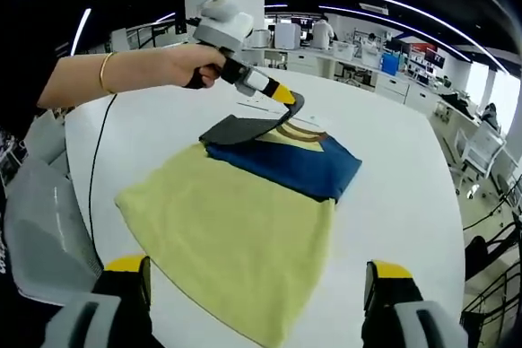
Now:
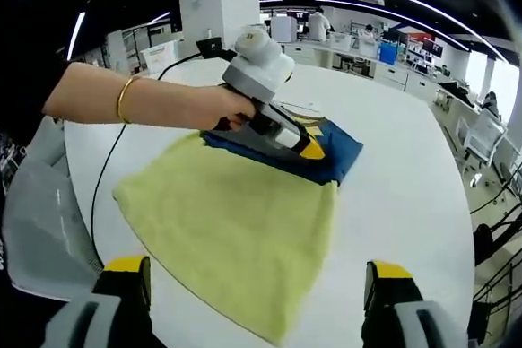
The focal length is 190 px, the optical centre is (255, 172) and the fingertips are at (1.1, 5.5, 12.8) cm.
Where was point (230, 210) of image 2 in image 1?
[230, 223]
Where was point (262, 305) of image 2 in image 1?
[260, 314]
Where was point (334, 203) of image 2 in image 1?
[331, 220]
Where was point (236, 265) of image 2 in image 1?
[236, 276]
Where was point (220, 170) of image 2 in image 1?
[220, 181]
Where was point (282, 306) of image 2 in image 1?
[280, 315]
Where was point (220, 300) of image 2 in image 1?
[219, 308]
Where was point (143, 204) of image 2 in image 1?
[145, 213]
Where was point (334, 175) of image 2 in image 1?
[332, 193]
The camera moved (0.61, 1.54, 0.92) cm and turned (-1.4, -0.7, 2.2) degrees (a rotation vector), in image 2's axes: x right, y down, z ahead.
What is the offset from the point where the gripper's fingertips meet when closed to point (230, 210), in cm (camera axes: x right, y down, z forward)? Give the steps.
Same point in image 1: (230, 223)
Lens distortion: small
Corrected for the turn = (230, 223) rotated by (1.4, 0.7, -2.2) degrees = (234, 219)
Shift in y = 219 - 210 = 9 px, too small to triangulate
Estimated depth ≈ 25.9 cm
Right of the camera = (x - centre x) * depth / focal length = (230 - 255) * 25.9 / 190 = -3.4 cm
Down from the camera = (y - centre y) * depth / focal length = (210 - 172) * 25.9 / 190 = 5.2 cm
From the fingertips = (right, down, depth) - fingertips = (-3.4, 5.2, 25.9) - (1.1, 5.5, 12.8) = (-4.5, -0.3, 13.1) cm
Between the fingers? no
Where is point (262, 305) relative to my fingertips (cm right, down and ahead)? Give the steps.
Same point in image 1: (260, 314)
Lens distortion: too large to triangulate
Estimated depth ≈ 16.5 cm
Right of the camera ≈ 0.7 cm
Down from the camera ≈ 14.0 cm
From the fingertips = (right, down, depth) - fingertips = (0.7, 14.0, 16.5) - (1.1, 5.5, 12.8) = (-0.4, 8.5, 3.7) cm
Between the fingers? no
